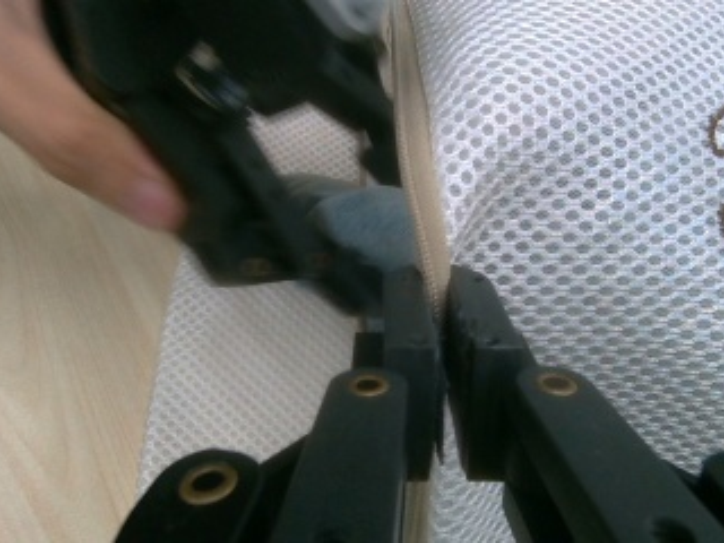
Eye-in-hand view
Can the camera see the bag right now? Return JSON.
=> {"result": true}
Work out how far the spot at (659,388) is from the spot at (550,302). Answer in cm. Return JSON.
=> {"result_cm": 4.0}
